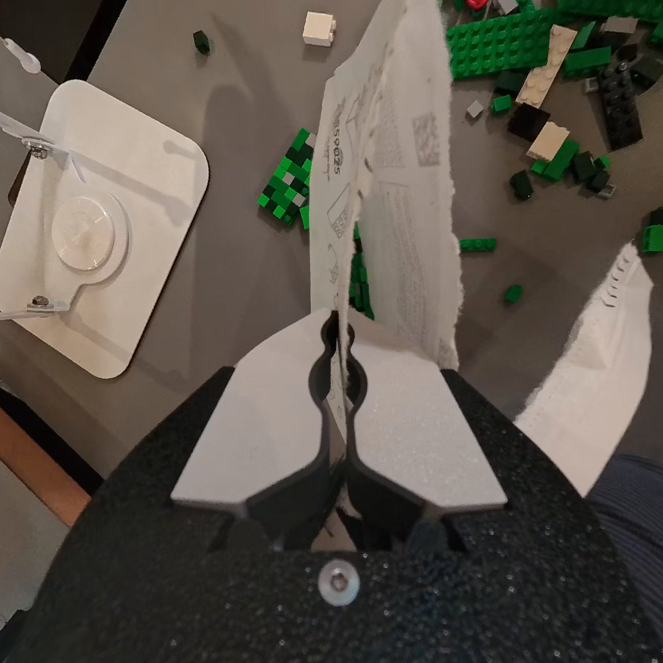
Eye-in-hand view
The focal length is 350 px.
Is the spot at x=449, y=331 less than 22 centimetres out from the lens? Yes
Is distance camera to the spot at x=233, y=322 smaller than 60 centimetres? Yes
Camera distance of the spot at x=588, y=323? Measure in cm. 13.8
